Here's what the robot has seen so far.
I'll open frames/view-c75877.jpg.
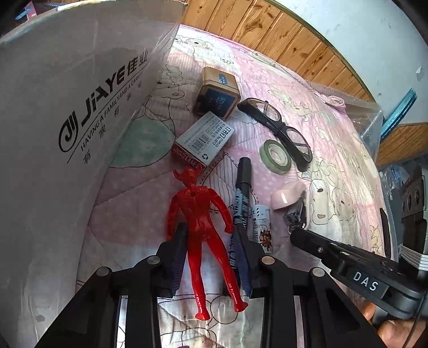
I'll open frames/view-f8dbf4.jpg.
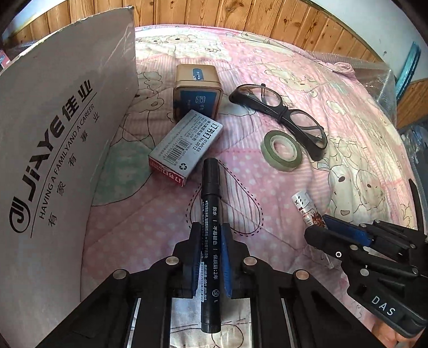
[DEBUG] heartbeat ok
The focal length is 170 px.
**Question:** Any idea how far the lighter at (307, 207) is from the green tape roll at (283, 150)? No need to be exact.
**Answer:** 7 centimetres

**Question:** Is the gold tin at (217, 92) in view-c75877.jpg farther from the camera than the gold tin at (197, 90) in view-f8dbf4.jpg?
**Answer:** yes

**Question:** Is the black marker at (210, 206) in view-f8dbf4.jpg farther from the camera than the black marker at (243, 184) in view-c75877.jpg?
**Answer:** no

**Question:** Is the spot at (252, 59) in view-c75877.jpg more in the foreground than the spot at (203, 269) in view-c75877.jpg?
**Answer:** no

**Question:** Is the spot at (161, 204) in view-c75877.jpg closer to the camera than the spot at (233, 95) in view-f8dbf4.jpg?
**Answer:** yes

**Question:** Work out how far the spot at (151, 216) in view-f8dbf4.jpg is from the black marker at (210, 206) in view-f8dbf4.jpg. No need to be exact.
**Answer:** 5 centimetres

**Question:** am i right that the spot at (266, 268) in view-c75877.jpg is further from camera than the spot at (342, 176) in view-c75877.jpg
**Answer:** no

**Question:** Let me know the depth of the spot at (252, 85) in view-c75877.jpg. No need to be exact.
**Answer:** 32 centimetres

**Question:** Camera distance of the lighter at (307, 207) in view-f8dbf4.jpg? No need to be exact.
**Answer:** 14 centimetres

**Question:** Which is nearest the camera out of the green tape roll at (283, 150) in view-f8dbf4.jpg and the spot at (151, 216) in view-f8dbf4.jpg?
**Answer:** the spot at (151, 216) in view-f8dbf4.jpg

